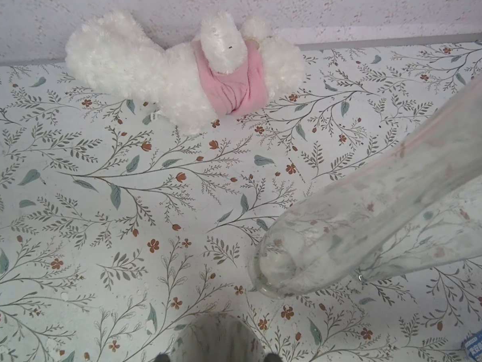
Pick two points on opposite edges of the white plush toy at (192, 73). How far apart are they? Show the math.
Real size ~ 30.0 cm
Endpoints: (70, 71), (304, 75)
Apparent size = sqrt((304 - 70)**2 + (75 - 71)**2) = 234 px
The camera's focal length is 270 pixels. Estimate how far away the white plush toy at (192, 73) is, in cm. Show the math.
Depth = focal length * real size / apparent size = 270 * 30.0 / 234 = 34.6 cm
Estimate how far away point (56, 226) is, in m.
0.367
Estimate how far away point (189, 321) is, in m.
0.337
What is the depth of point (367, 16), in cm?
51.7
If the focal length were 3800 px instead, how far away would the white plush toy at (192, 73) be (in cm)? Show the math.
Depth = focal length * real size / apparent size = 3800 * 30.0 / 234 = 487.2 cm
